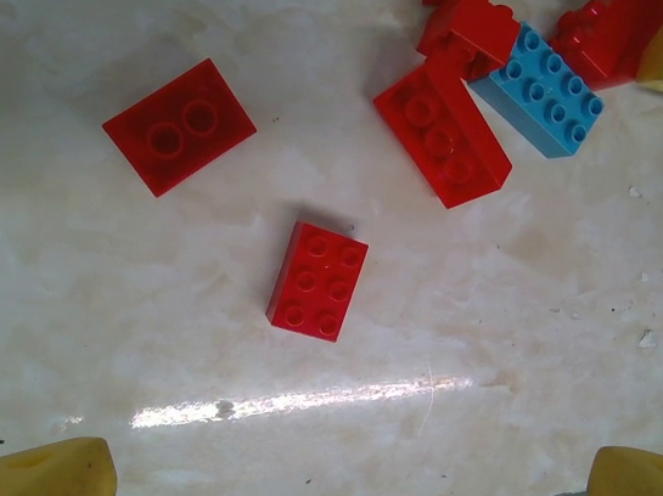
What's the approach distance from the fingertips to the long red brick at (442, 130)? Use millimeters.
The long red brick at (442, 130) is 154 millimeters ahead.
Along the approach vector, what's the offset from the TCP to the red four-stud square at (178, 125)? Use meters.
0.122 meters or so.
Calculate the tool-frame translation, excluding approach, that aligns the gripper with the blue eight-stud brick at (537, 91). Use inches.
Aligning the claw with the blue eight-stud brick at (537, 91) in the gripper's own frame takes 3.5 inches to the right and 2.3 inches up.
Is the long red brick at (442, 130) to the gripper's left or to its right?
Right!
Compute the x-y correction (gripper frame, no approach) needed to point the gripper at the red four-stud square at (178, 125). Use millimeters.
The sideways and vertical offset from the gripper's axis to the red four-stud square at (178, 125) is 67 millimeters to the left and 49 millimeters up.
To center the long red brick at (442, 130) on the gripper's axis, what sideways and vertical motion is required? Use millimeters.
To center the long red brick at (442, 130) on the tool axis, the gripper moves 40 millimeters to the right and 43 millimeters up.
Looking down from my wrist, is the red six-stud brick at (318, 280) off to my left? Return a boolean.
True
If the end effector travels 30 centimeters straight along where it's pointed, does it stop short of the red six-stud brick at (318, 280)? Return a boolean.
False
